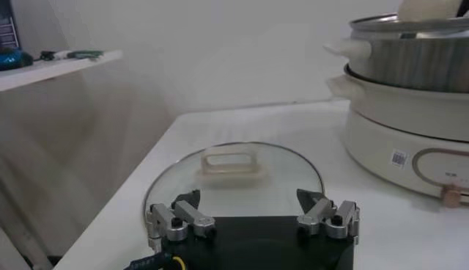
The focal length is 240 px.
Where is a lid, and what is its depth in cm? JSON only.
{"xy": [248, 176], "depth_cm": 37.8}
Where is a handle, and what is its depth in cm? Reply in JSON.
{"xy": [354, 49], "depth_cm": 32.2}
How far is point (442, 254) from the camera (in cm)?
25.1
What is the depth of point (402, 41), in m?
0.271
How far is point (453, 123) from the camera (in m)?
0.264
